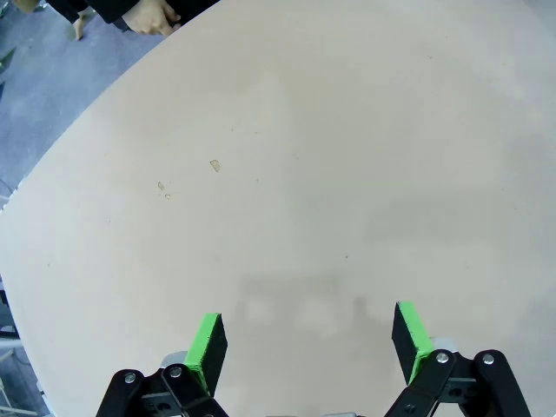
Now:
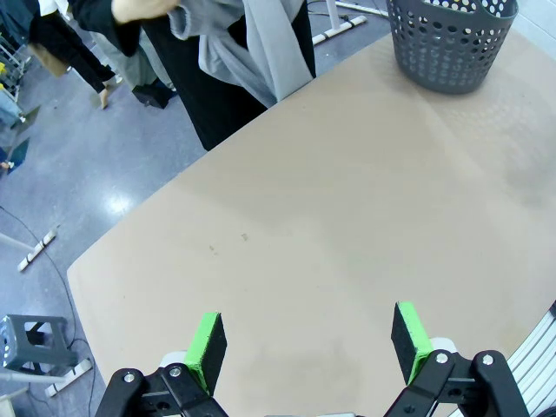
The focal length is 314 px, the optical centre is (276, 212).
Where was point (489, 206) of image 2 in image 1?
out of view
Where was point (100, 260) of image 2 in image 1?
[24, 211]
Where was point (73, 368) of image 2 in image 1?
hidden
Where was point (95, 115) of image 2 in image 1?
[70, 47]
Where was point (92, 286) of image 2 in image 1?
[16, 249]
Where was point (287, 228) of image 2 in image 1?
[291, 146]
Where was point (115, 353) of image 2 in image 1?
[47, 345]
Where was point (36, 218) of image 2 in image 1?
[11, 165]
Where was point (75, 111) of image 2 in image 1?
[50, 47]
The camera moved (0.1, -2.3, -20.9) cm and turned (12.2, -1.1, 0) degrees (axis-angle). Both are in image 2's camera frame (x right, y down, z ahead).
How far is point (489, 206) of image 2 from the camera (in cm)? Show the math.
Same point in image 1: out of view, so can't triangulate
Depth by eye: about 41.0 cm
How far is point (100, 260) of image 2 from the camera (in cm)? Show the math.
Same point in image 1: (24, 211)
Lens distortion: too large to triangulate
Depth by eye: about 54.3 cm
